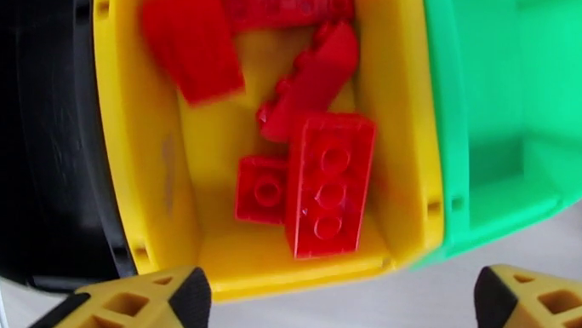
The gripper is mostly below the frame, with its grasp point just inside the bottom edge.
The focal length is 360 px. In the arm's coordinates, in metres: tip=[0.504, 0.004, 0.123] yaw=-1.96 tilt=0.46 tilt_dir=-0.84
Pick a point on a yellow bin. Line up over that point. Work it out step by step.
Yellow bin: pixel (174, 154)
Spot straight below the gripper: (302, 228)
Offset right in the image ≈ -0.058 m
Offset up in the image ≈ 0.029 m
Image right, in the arm's axes = (cos(yaw), sin(yaw)) = (cos(-1.96), sin(-1.96)) = (-0.379, -0.925)
Image up, in the arm's axes = (-sin(yaw), cos(yaw)) = (0.925, -0.379)
Move = offset right × image right + offset up × image up = -0.058 × (-0.379, -0.925) + 0.029 × (0.925, -0.379) = (0.049, 0.043) m
New position = tip + move = (0.504, 0.004) + (0.049, 0.043) = (0.553, 0.047) m
Distance to move = √(0.049² + 0.043²) = 0.065 m
Lined up to begin with (within 0.02 m)? 0.065 ≥ 0.02, so no
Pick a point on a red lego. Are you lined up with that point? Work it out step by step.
Red lego: pixel (333, 146)
Spot straight below the gripper: (302, 228)
Offset right in the image ≈ 0.012 m
Offset up in the image ≈ 0.036 m
Image right, in the arm's axes = (cos(yaw), sin(yaw)) = (cos(-1.96), sin(-1.96)) = (-0.379, -0.925)
Image up, in the arm's axes = (-sin(yaw), cos(yaw)) = (0.925, -0.379)
Move = offset right × image right + offset up × image up = 0.012 × (-0.379, -0.925) + 0.036 × (0.925, -0.379) = (0.029, -0.025) m
New position = tip + move = (0.504, 0.004) + (0.029, -0.025) = (0.533, -0.021) m
Distance to move = √(0.029² + (-0.025)²) = 0.038 m
Lined up (within 0.02 m)? 0.038 ≥ 0.02, so no
